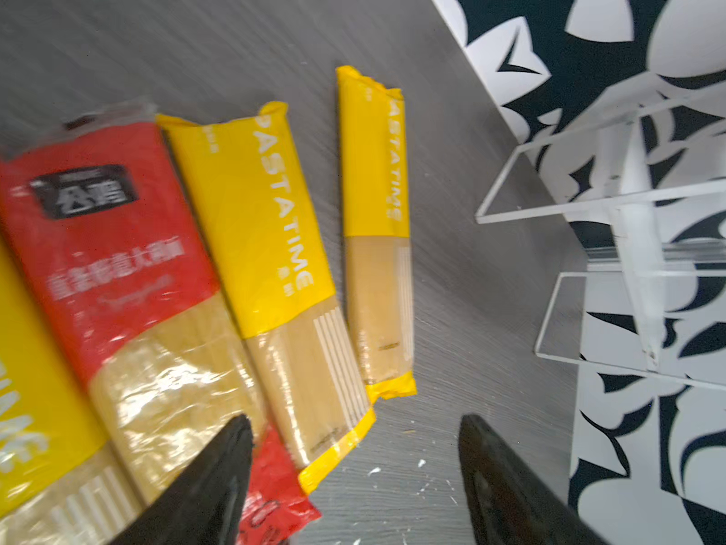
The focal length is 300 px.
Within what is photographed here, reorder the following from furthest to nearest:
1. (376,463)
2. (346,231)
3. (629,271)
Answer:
1. (629,271)
2. (376,463)
3. (346,231)

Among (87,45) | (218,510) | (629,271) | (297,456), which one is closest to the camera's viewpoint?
(218,510)

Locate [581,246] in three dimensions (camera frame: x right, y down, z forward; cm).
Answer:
(54.2, -6.1, 77.5)

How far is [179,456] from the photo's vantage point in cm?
18.2

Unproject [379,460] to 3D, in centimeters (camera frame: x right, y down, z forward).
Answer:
(1.6, 18.0, 32.1)

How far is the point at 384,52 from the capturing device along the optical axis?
0.338m

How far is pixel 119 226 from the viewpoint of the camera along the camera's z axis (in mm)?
160

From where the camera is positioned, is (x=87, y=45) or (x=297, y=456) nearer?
(x=87, y=45)

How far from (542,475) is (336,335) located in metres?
0.556

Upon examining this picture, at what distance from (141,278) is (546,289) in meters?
0.666

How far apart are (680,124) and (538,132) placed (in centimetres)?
20.0

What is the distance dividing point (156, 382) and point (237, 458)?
123 mm

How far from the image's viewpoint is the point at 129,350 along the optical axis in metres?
0.166

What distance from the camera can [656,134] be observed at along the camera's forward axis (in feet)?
1.720

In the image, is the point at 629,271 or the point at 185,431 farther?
the point at 629,271

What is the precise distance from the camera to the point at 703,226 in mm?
664

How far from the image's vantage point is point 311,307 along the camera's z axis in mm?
245

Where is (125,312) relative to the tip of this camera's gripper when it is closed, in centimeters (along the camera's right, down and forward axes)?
(-12.7, -2.7, 6.7)

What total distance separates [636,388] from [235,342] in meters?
0.870

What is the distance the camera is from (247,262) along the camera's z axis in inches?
8.40

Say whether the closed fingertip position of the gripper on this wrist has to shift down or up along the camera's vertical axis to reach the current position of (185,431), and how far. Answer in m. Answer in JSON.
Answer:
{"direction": "down", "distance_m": 0.042}

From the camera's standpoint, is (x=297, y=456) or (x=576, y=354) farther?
(x=576, y=354)

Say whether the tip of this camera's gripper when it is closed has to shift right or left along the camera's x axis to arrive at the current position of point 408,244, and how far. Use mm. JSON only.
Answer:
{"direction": "right", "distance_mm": 53}

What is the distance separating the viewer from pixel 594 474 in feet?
2.290

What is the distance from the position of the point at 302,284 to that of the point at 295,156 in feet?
0.314

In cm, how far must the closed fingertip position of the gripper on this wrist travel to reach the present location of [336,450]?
18.1

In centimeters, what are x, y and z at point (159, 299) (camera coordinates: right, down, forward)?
(-11.8, 1.5, 17.4)
